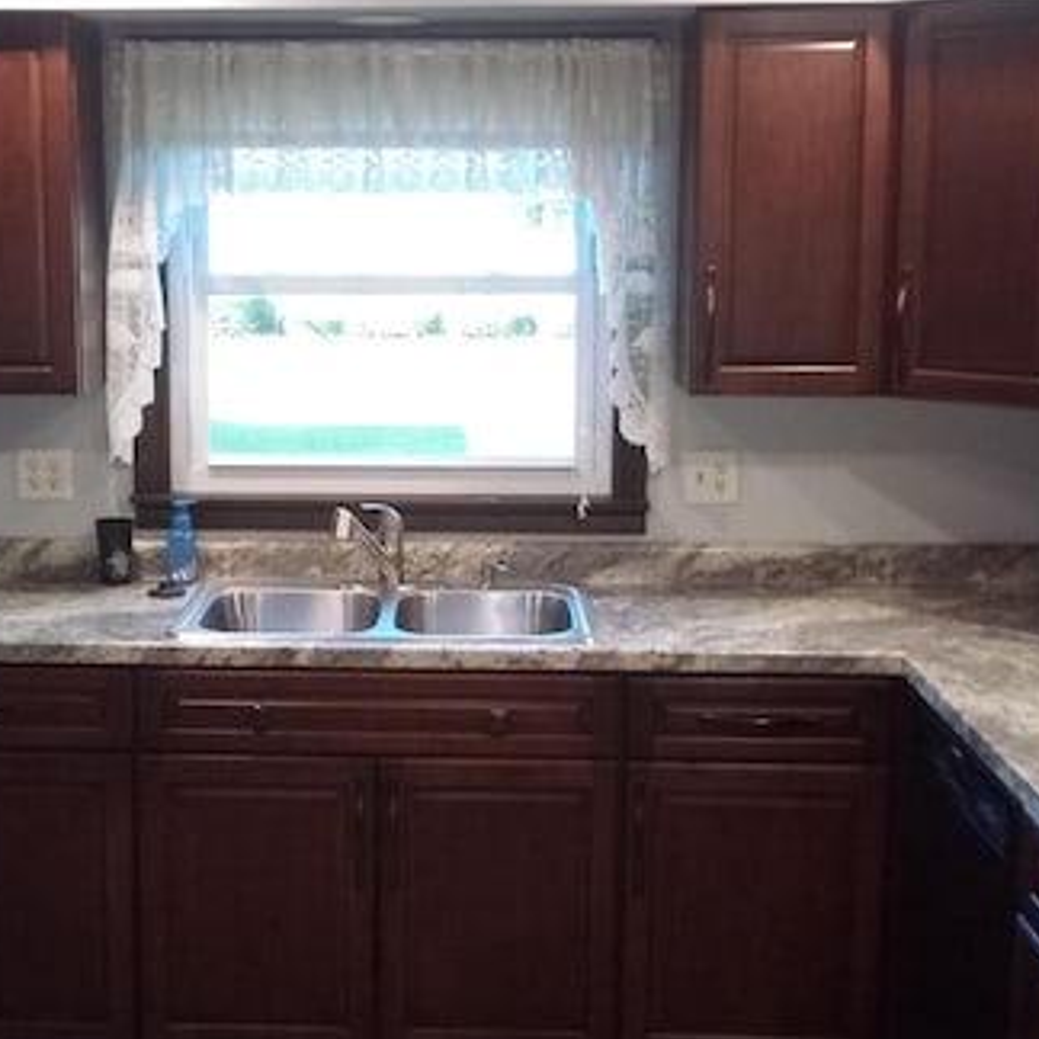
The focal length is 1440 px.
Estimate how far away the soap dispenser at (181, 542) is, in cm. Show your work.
Opposite edges: (181, 496), (181, 589)
Actual size ~ 20.8 cm
Apparent size = 589 - 496 = 93 px
Distance = focal length * actual size / apparent size = 1440 * 20.8 / 93 = 322.1 cm
